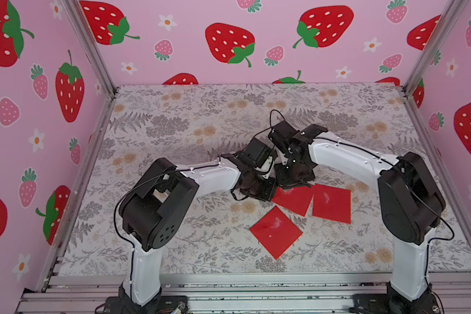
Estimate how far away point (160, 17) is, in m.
1.040
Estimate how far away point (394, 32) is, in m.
1.091
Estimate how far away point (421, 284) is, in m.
0.623
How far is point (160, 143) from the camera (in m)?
1.078
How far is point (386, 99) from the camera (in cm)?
121.6
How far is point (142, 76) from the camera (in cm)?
123.0
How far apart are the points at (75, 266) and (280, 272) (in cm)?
54.2
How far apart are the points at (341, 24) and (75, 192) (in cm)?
104.2
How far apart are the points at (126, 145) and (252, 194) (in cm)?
49.2
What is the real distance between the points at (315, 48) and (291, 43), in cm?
9.1
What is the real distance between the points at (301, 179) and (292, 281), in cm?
27.1
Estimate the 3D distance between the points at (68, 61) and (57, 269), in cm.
61.1
